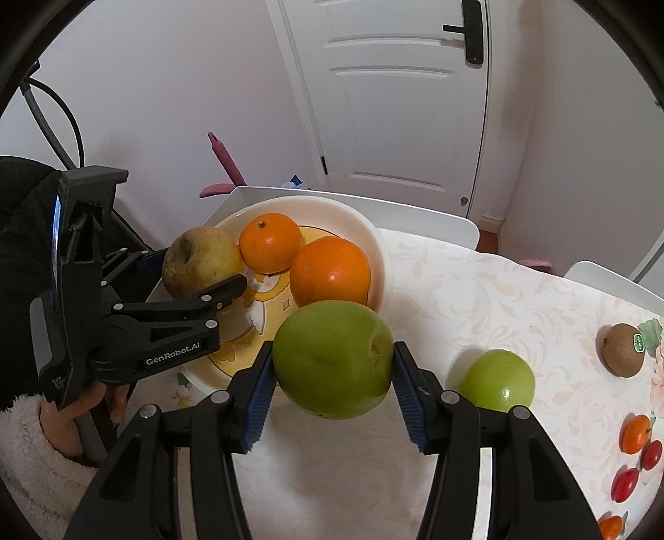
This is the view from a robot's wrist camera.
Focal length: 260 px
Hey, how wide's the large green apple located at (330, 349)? 2.0 inches.
